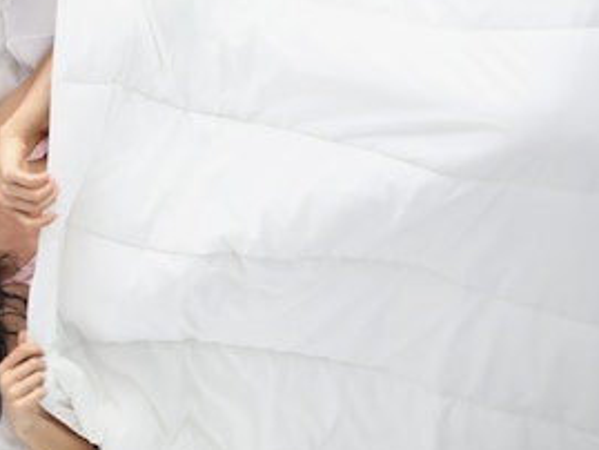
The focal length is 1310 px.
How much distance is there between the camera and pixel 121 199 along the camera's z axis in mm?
1475

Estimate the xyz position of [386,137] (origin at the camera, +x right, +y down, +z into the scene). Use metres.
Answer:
(0.09, -0.09, 1.34)

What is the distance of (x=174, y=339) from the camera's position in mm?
1496

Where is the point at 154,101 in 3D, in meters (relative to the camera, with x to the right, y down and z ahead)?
(-0.16, -0.14, 1.47)

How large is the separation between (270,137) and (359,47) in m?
0.14

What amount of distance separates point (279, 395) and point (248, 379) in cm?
4

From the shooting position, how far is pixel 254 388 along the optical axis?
59.4 inches

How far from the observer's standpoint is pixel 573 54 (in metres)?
1.26

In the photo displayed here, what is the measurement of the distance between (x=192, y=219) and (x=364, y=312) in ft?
0.71

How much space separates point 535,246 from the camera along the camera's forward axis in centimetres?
134

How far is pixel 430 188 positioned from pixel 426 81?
11 centimetres

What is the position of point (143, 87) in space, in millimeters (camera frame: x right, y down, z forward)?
(-176, -155, 1468)

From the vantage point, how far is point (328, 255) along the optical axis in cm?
139

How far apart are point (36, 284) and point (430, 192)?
468mm

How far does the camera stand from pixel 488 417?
56.8 inches

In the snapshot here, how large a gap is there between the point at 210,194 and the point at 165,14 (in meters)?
0.21

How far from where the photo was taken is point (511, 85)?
50.9 inches

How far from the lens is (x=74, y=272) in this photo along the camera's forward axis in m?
1.51
